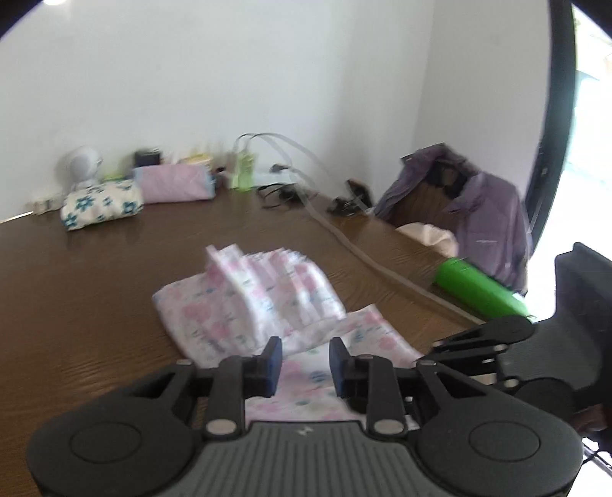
| further back: point (365, 154) or point (398, 262) | Point (365, 154). |
| deeper object, point (123, 363) vs point (377, 79) | Point (377, 79). |
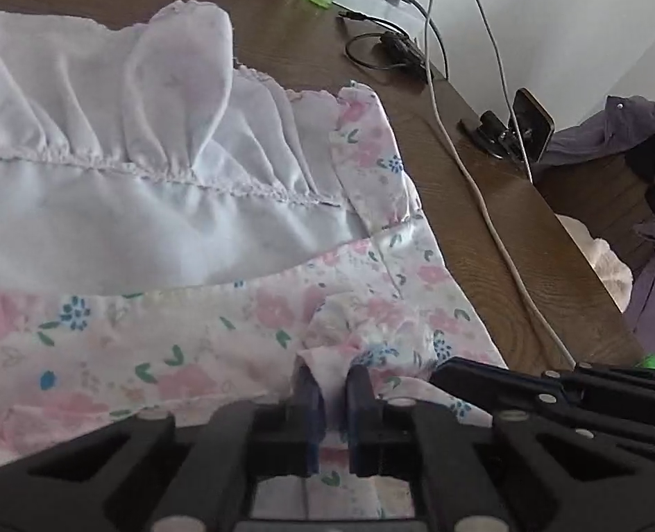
| further back: point (463, 227) or point (75, 189) | Point (463, 227). |
| deeper object, point (547, 127) vs point (380, 281) | Point (547, 127). |
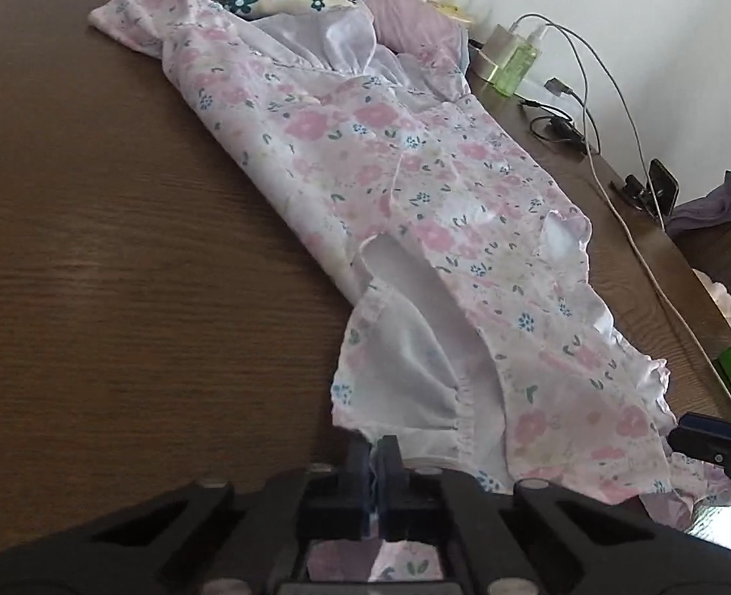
| further back: point (127, 398) or point (508, 12) | Point (508, 12). |
| deeper object, point (706, 341) vs point (361, 472) | Point (706, 341). |
